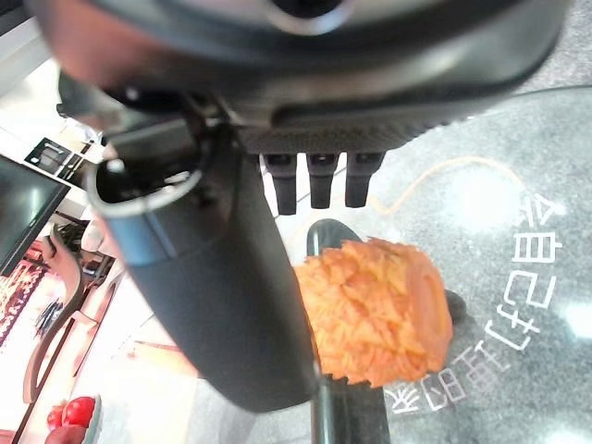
Input: What's the camera depth reading for the point at (295, 277)? Report lengths in centimeters. No need to be exact.
Output: About 7 centimetres
Input: What distance is the point at (129, 146) from the camera at? Report lengths in centimeters. No need to be exact.
Output: About 5 centimetres
Input: what depth is the point at (288, 289) at
Report lengths in centimeters. No need to be exact.
Output: About 6 centimetres
Input: When you look at this photo, can you tell me which of the two, the point at (296, 304) or the point at (485, 425), is positioned farther away from the camera that took it?
Output: The point at (485, 425)
Input: Could you estimate how far the point at (251, 391) is from the camera? Report lengths in centimeters. No need to be exact.
Output: About 7 centimetres
Input: Report the depth value at the point at (587, 282). Report lengths in centimeters. No need to be exact.
Output: About 12 centimetres
